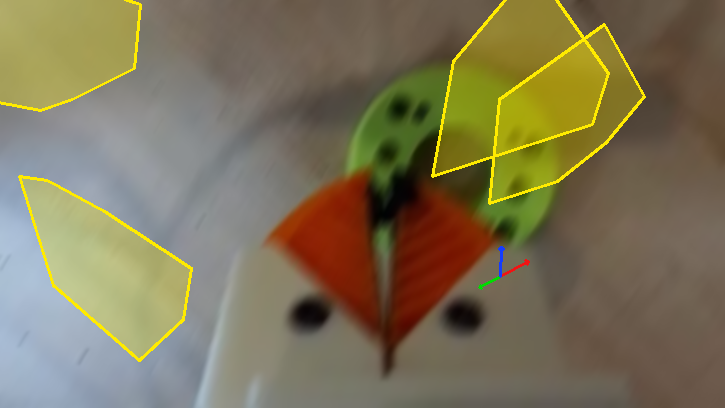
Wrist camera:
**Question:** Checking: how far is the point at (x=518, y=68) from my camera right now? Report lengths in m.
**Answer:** 0.236

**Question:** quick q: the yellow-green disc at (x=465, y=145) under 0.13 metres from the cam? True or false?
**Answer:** false

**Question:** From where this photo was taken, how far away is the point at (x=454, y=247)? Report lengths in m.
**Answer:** 0.167

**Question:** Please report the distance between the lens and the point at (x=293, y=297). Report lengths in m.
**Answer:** 0.147

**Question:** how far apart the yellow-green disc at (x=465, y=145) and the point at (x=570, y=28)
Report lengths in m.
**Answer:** 0.068

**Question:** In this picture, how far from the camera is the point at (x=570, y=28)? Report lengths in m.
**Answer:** 0.232

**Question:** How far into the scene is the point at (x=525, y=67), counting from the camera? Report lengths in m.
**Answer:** 0.236

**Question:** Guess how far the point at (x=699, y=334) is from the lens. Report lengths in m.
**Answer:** 0.258

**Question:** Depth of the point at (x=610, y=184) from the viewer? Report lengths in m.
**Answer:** 0.245

